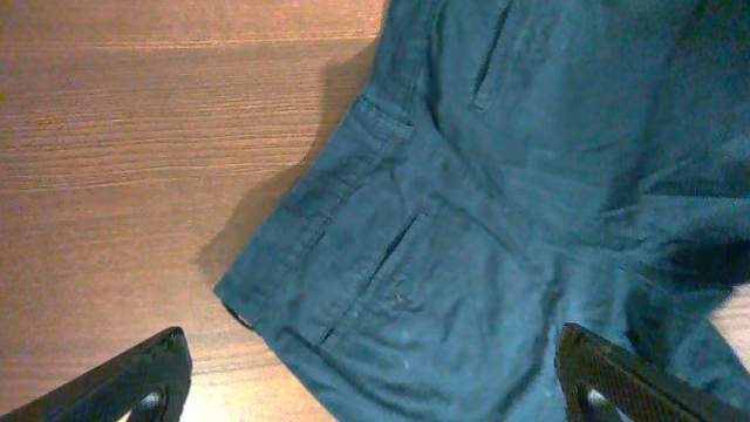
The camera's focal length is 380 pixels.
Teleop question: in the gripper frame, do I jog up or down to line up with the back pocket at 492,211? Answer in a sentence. Move the gripper down.
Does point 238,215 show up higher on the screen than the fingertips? Yes.
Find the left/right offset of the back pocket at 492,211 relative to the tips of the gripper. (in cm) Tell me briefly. Close to 10.1 cm right.
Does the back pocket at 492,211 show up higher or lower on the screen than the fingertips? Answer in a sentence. The back pocket at 492,211 is higher in the picture.
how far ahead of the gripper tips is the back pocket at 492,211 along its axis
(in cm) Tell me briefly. Roughly 22.7 cm.
